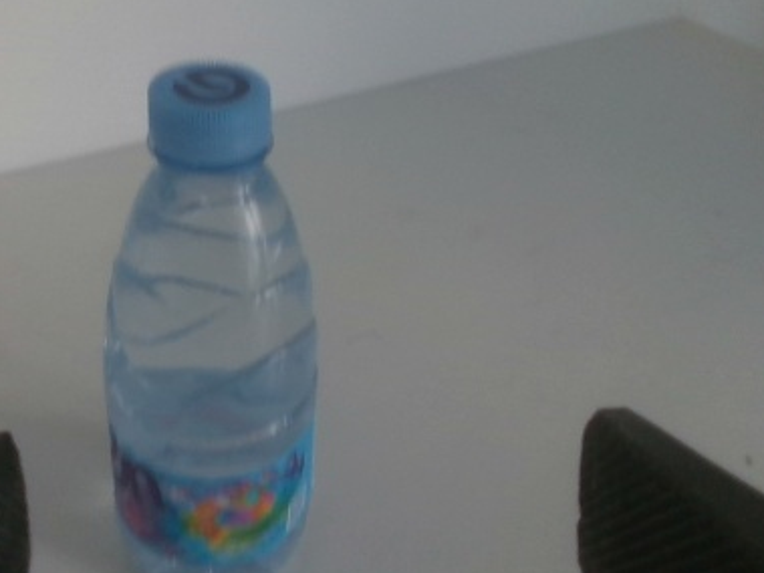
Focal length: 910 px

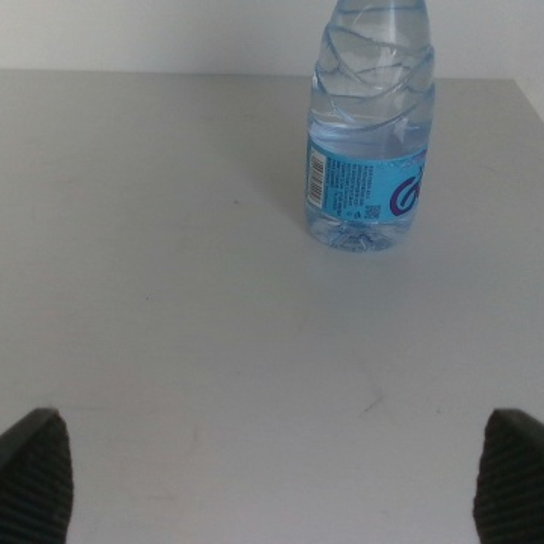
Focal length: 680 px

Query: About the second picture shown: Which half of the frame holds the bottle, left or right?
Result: Right
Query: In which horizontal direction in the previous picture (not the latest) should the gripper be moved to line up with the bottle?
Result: Left
